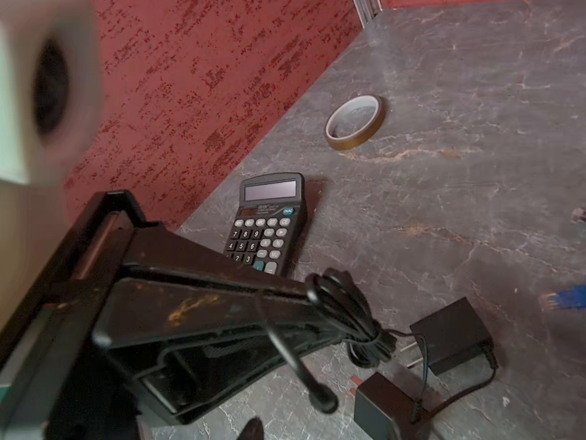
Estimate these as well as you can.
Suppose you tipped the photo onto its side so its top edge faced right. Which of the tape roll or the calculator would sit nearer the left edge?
the calculator
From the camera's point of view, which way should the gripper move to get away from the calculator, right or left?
right
